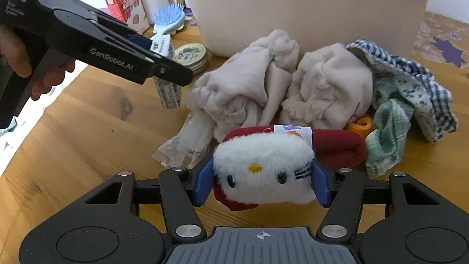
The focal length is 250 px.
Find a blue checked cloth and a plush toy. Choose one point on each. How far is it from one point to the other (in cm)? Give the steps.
Blue checked cloth: at (430, 100), depth ≈ 16.5 cm
Plush toy: at (259, 164), depth ≈ 11.6 cm
Difference in the image plane ≈ 13.9 cm
Depth difference = 16.5 − 11.6 = 4.9 cm
Distance = √(difference in the image plane² + depth difference²) = √(13.9² + 4.9²) = 14.7 cm
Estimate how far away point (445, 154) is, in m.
0.200
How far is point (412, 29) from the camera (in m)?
0.212
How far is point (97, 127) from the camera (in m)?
0.272
